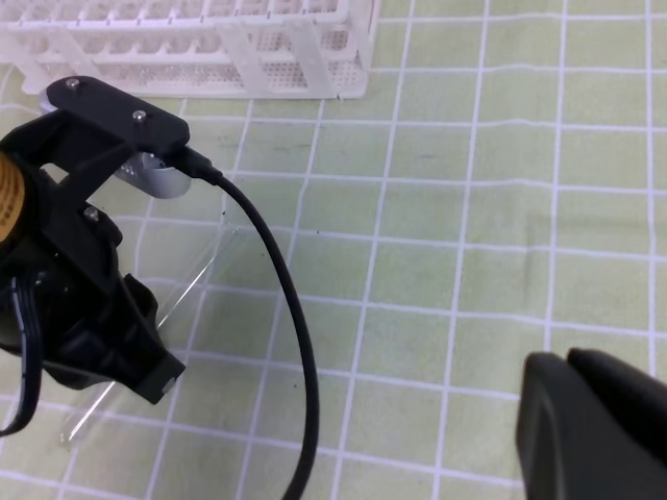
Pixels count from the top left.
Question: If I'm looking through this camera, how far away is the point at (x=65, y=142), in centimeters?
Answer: Somewhere near 26.5cm.

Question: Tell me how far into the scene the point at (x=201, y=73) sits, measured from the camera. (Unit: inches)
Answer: Depth: 15.9in.

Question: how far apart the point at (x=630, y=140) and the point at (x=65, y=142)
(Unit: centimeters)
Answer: Approximately 28.5cm.

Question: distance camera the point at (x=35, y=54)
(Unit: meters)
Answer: 0.411m, roughly.

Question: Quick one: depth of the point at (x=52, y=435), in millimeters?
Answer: The depth is 348mm.

